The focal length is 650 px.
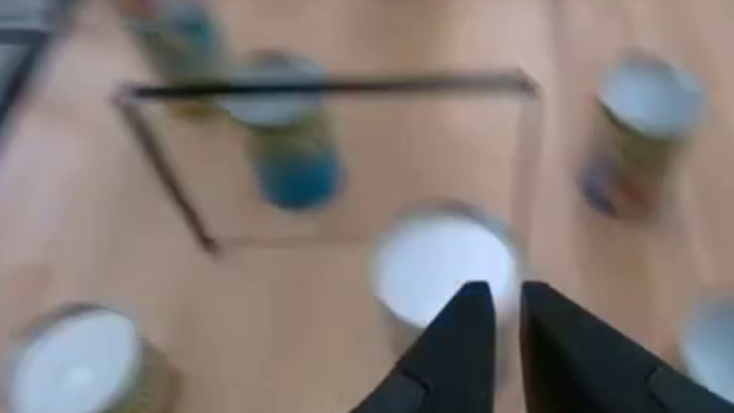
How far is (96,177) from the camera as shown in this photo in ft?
1.79

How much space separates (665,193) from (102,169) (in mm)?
440

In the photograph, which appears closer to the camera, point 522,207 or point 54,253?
point 522,207

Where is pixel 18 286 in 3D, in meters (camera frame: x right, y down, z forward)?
(-0.245, 0.058, 0.493)

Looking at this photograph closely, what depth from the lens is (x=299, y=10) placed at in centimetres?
64.3

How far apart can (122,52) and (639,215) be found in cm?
48.8

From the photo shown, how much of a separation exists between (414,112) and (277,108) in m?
0.16

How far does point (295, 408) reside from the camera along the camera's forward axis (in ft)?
1.19

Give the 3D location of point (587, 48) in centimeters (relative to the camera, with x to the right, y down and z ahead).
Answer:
(20.0, -14.3, 56.5)

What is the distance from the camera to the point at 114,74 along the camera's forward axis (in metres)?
0.62

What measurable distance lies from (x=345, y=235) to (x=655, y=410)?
42.1 centimetres

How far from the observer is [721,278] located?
416mm

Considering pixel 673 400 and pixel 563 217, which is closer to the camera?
pixel 673 400

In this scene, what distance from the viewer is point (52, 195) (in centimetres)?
54.1

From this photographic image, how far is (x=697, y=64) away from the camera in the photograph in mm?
537

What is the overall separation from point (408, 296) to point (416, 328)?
0.049 ft

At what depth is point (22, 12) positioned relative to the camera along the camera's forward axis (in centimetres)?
68.0

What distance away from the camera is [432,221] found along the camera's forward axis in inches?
12.24

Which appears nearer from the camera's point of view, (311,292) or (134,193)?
(311,292)

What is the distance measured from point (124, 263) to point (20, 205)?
0.11 meters

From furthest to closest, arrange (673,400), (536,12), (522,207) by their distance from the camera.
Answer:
1. (536,12)
2. (522,207)
3. (673,400)

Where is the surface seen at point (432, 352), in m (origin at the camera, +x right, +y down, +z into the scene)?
(0.008, 0.018, 0.078)

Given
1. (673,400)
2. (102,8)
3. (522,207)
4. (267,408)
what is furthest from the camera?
(102,8)
